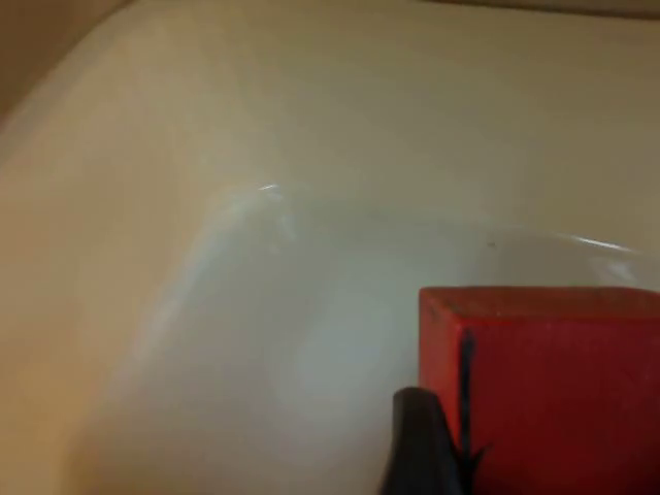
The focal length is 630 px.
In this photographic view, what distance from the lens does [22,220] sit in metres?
0.25

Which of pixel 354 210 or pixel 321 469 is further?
pixel 354 210

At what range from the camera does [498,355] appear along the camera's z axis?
10.3cm

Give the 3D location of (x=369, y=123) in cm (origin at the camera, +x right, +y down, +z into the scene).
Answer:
(2.0, -7.0, 31.0)

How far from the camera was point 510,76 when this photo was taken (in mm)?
255

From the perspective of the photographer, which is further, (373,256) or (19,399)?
(373,256)

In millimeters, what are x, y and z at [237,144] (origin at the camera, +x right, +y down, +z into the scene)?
(-51, -67, 349)

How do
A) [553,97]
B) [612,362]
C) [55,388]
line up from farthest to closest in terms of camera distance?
[55,388]
[553,97]
[612,362]

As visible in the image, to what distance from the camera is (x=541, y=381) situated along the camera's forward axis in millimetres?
102

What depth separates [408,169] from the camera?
1.070ft

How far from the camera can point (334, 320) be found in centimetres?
31.7

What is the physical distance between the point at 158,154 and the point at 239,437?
14.5 centimetres

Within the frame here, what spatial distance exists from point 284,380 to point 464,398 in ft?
0.68

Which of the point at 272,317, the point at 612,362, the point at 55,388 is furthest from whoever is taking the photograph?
the point at 272,317

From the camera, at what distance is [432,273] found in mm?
325

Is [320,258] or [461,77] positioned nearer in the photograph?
[461,77]

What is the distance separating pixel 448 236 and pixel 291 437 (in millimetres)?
134

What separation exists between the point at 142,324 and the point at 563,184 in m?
0.22

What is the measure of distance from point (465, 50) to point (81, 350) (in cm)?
21.6

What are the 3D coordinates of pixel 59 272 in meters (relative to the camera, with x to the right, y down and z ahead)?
(-0.117, 0.003, 0.276)

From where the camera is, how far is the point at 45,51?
0.24 m

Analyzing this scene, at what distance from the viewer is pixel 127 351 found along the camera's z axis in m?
0.32
